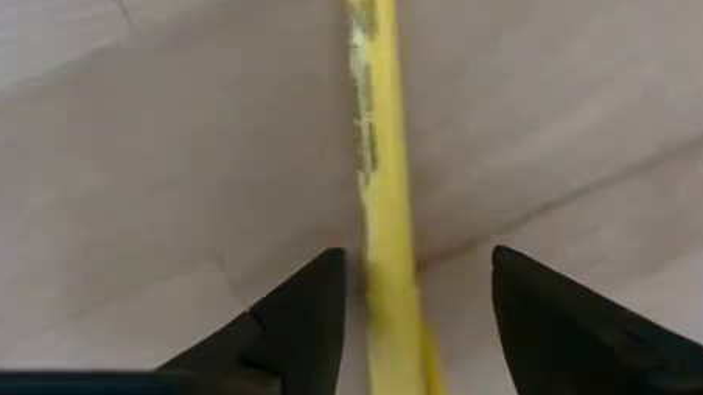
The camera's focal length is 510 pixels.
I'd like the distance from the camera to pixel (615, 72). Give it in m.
Approx. 0.082 metres.
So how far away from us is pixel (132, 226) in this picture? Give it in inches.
Approx. 3.2 inches.
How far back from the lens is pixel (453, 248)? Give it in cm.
Approx. 8.6 centimetres.
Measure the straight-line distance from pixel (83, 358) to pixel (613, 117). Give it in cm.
Approx. 9.7 centimetres.
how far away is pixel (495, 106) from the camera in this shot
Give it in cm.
Approx. 8.2 centimetres.
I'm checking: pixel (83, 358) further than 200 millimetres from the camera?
No.
